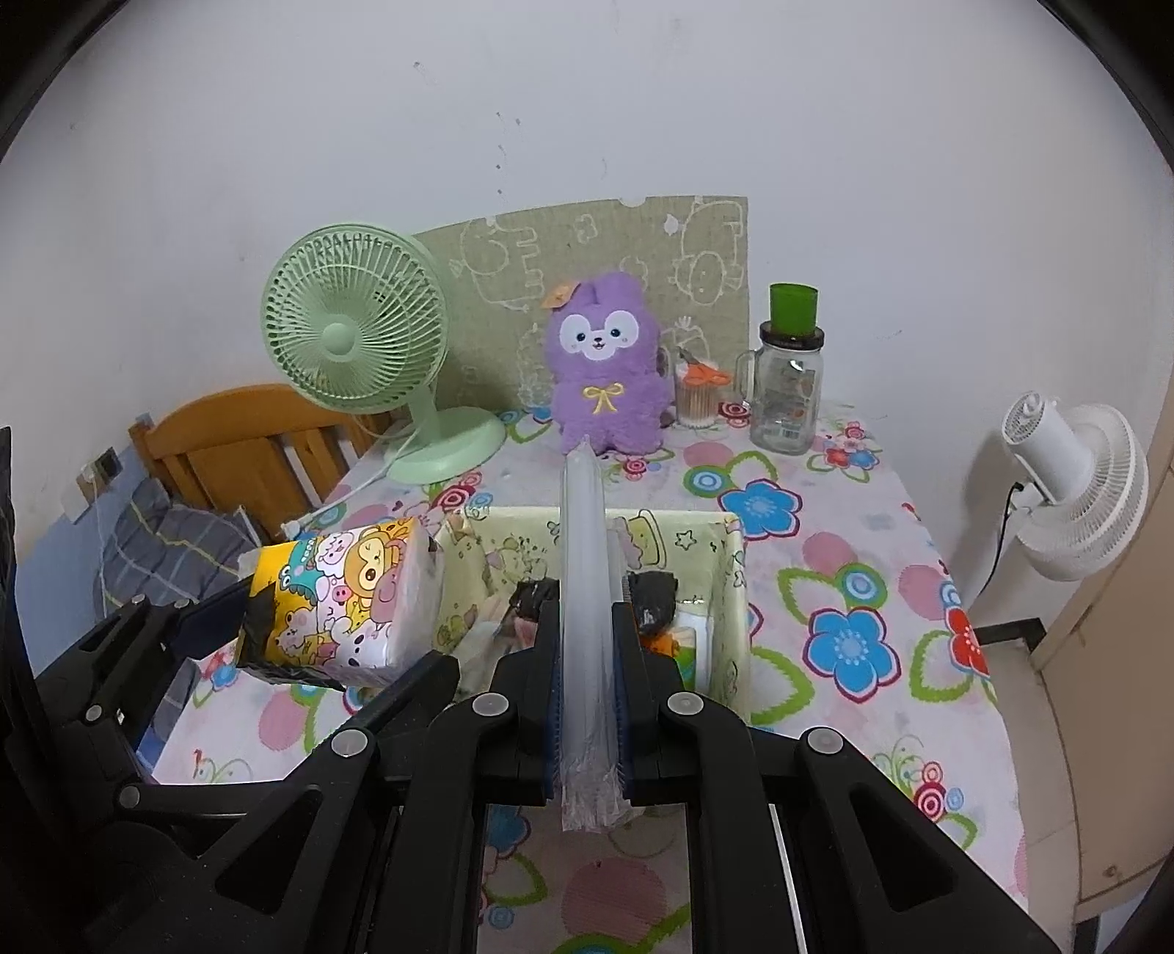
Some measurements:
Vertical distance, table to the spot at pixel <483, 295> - 7 in
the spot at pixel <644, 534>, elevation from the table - 3 in
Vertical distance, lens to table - 11 in
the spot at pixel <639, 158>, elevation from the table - 13 in
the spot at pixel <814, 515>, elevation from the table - 0 in
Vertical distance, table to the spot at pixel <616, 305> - 6 in
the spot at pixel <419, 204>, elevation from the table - 13 in
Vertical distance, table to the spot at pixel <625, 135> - 14 in
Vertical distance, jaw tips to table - 7 in
